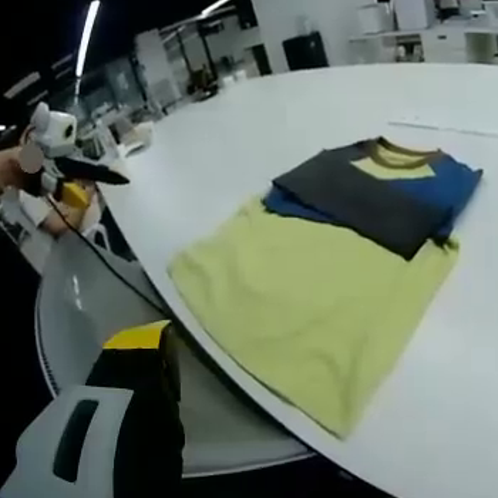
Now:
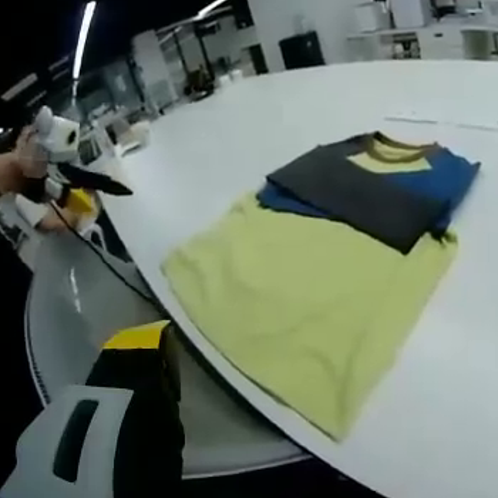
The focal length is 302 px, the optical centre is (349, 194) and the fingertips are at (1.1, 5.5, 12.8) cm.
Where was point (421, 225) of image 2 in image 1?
[424, 232]
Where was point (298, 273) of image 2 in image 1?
[303, 278]
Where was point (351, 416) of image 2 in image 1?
[355, 415]
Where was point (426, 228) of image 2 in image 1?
[428, 234]
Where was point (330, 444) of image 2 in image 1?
[335, 442]
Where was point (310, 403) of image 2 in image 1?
[315, 402]
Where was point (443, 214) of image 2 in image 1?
[445, 221]
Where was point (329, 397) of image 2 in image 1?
[334, 397]
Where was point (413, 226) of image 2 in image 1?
[415, 233]
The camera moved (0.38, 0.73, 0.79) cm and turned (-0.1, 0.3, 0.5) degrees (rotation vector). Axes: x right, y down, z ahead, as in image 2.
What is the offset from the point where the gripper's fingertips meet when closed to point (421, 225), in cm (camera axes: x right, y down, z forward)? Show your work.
Same point in image 1: (424, 232)
Lens distortion: small
With the camera's turn undone = (424, 232) rotated by (0.1, -0.3, -0.5) degrees = (423, 231)
Disparity in y = 231 − 225 = 6 px, too small to triangulate
Estimated depth ≈ 34.7 cm
Right of the camera ≈ 8.6 cm
Down from the camera ≈ 3.7 cm
From the fingertips = (right, down, depth) − fingertips = (8.6, 3.7, 34.7) − (1.1, 5.5, 12.8) = (7.5, -1.8, 21.9) cm
Would closing now pinch that exact spot? no
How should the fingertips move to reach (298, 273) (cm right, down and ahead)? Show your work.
Same point in image 1: (303, 278)
Lens distortion: small
With the camera's turn undone = (303, 278) rotated by (0.1, -0.3, -0.5) degrees = (302, 278)
Disparity in y = 278 − 273 = 5 px, too small to triangulate
Estimated depth ≈ 33.7 cm
Right of the camera ≈ -5.9 cm
Down from the camera ≈ 9.2 cm
From the fingertips = (right, down, depth) − fingertips = (-5.9, 9.2, 33.7) − (1.1, 5.5, 12.8) = (-7.0, 3.7, 20.9) cm
Would closing now pinch that exact spot? no
